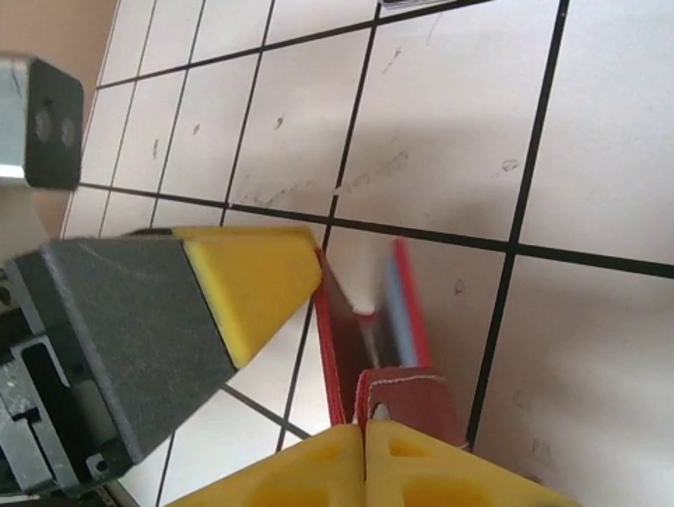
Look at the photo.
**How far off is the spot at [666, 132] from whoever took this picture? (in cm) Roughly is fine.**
16 centimeters.

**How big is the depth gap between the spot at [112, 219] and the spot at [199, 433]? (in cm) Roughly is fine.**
15 centimeters.

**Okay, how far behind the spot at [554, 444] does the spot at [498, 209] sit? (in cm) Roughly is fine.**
3 centimeters.

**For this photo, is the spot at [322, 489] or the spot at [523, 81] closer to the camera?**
The spot at [322, 489].

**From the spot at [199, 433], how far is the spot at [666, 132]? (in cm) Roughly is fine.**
28 centimeters.

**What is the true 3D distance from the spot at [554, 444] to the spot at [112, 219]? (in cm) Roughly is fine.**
41 centimeters.

